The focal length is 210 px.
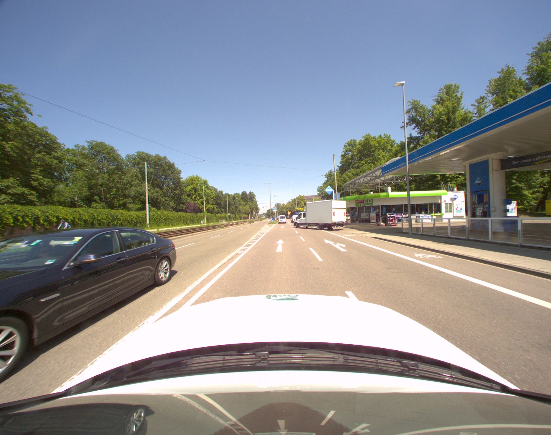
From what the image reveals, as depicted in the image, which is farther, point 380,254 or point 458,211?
point 458,211

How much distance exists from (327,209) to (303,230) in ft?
11.6

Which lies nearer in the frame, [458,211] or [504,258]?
[504,258]

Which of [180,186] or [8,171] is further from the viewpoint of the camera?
[180,186]

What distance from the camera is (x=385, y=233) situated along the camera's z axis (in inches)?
621

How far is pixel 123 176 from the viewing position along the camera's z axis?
3439cm

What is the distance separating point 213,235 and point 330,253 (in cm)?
1364

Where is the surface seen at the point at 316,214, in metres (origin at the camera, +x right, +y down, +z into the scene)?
(4.38, -0.18, 24.30)

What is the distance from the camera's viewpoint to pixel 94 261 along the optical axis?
300 centimetres

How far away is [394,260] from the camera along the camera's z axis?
23.2 ft

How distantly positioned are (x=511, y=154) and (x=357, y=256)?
43.6 feet

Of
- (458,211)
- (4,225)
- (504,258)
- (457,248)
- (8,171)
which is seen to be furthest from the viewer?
(458,211)

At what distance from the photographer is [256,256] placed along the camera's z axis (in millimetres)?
8170

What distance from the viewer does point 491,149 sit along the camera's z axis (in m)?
11.2

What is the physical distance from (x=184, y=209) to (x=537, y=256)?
55071 millimetres

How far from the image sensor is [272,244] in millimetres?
11491

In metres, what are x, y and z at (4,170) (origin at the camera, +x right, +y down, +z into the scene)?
(-23.31, -3.81, 17.50)

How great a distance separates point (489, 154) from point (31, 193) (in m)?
35.2

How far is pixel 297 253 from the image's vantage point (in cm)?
844

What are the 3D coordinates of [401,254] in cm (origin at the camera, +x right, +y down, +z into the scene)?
(470, 147, 794)

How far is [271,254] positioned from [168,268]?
4.11 meters

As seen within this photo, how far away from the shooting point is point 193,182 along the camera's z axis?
62.2 m

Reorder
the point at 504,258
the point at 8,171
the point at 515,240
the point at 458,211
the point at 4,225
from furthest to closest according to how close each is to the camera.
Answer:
the point at 458,211, the point at 8,171, the point at 4,225, the point at 515,240, the point at 504,258
